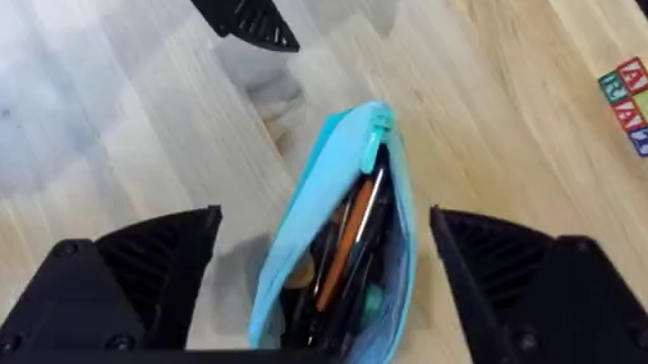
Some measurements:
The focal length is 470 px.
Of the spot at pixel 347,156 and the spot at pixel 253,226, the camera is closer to the spot at pixel 347,156.
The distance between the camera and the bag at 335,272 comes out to 38.3 cm.
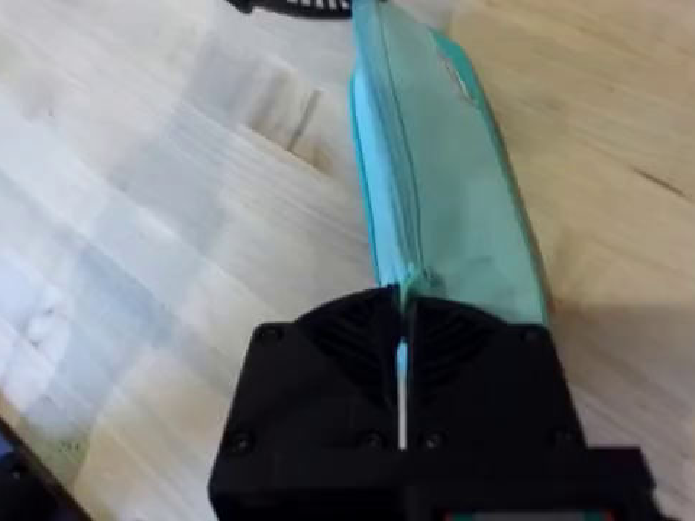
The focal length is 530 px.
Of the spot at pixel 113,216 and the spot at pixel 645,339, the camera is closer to the spot at pixel 645,339.
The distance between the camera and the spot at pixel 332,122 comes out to 35.1 cm.
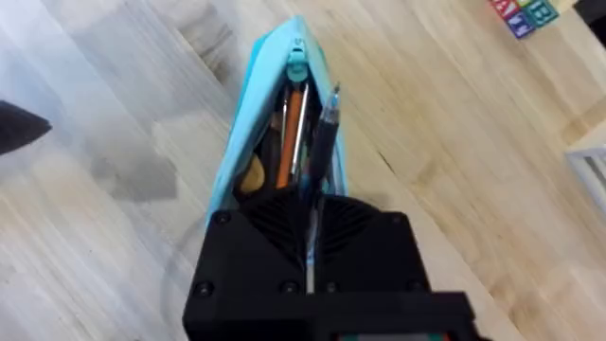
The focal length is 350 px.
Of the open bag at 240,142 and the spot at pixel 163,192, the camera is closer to the open bag at 240,142.
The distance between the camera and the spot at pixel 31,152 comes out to 33.5 cm.
